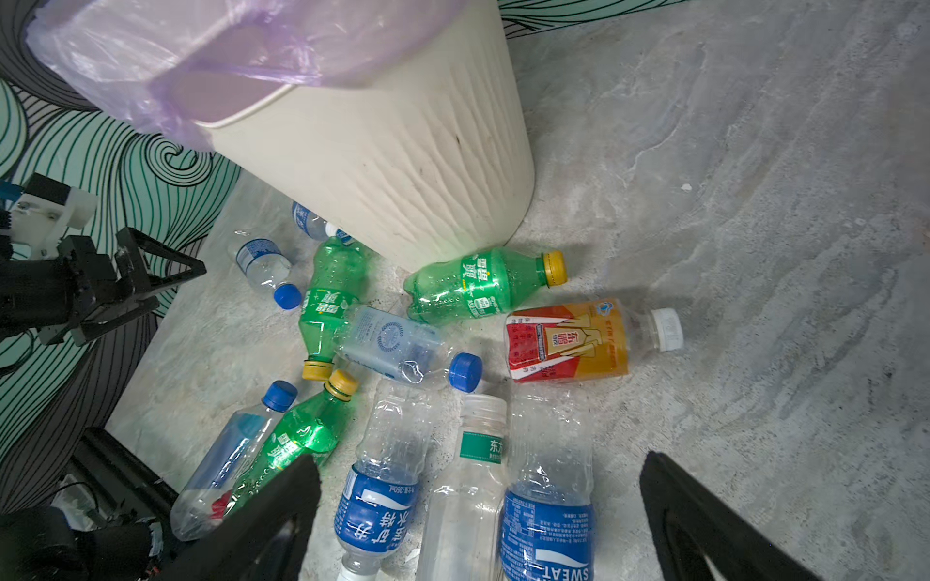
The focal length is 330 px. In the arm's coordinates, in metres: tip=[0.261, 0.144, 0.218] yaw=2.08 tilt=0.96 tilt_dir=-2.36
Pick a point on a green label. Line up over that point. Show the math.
Green label: at (482, 446)
Where the gripper would land: (566, 457)
Offset right in the picture ≈ -0.060 m
Offset up in the picture ≈ 0.009 m
Picture right, in the arm's axes = (cos(yaw), sin(yaw)) = (cos(2.08), sin(2.08)) = (-0.487, 0.873)
Picture up, in the arm's axes = (-sin(yaw), cos(yaw)) = (-0.873, -0.487)
Move = offset right × picture right + offset up × picture up = -0.060 × (-0.487, 0.873) + 0.009 × (-0.873, -0.487) = (0.021, -0.057) m
Goal = tip + move = (0.261, 0.144) + (0.021, -0.057) = (0.282, 0.087) m
Length of the move = √(0.021² + (-0.057)²) = 0.061 m
Already lined up (within 0.02 m)? 0.061 ≥ 0.02, so no
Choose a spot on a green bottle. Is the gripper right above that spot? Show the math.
Green bottle: at (476, 287)
Where the gripper would land: (566, 457)
Offset right in the picture ≈ -0.056 m
Offset up in the picture ≈ 0.132 m
Picture right, in the arm's axes = (cos(yaw), sin(yaw)) = (cos(2.08), sin(2.08)) = (-0.487, 0.873)
Picture up, in the arm's axes = (-sin(yaw), cos(yaw)) = (-0.873, -0.487)
Move = offset right × picture right + offset up × picture up = -0.056 × (-0.487, 0.873) + 0.132 × (-0.873, -0.487) = (-0.088, -0.113) m
Goal = tip + move = (0.261, 0.144) + (-0.088, -0.113) = (0.173, 0.031) m
Length of the move = √((-0.088)² + (-0.113)²) = 0.143 m
Lined up (within 0.02 m)? 0.143 ≥ 0.02, so no
